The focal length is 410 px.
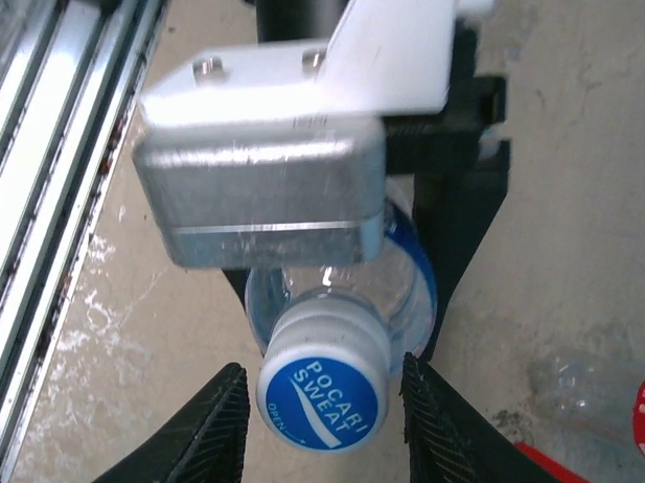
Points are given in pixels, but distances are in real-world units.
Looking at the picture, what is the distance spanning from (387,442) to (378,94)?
0.35 metres

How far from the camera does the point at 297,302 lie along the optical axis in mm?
104

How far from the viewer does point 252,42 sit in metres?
0.34

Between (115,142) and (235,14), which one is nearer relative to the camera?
(115,142)

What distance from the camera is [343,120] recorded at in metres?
0.06

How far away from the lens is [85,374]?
11.21 inches

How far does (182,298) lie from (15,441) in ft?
0.46

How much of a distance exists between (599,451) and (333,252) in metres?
0.50

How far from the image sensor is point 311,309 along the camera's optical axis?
9.7 cm

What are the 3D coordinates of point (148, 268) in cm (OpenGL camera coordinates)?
(-12.9, -2.0, -30.4)

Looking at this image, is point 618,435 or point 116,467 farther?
point 618,435

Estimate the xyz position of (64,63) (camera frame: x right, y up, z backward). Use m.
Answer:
(-0.192, 0.132, -0.300)

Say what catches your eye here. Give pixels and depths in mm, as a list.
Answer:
- blue-topped cap (324, 389): 87 mm
- metal rail (47, 151): 292 mm

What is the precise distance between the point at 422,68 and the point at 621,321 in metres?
0.51

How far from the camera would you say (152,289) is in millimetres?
303

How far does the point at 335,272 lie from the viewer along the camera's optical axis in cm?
11.1

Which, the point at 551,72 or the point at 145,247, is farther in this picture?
the point at 551,72

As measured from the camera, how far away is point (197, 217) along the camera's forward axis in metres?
0.07
